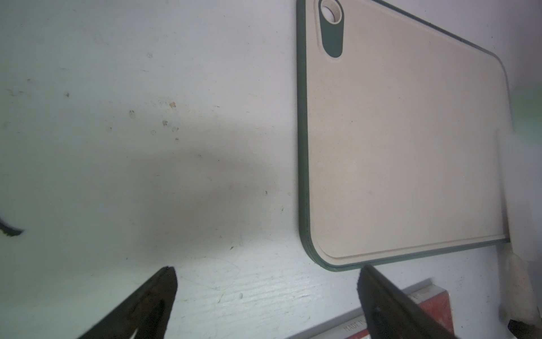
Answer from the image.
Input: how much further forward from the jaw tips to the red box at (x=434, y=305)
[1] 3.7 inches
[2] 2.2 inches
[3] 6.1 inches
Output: [2]
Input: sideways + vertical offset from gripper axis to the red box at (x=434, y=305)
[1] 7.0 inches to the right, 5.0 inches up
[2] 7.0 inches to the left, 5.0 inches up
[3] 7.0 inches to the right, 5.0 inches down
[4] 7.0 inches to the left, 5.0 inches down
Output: [3]
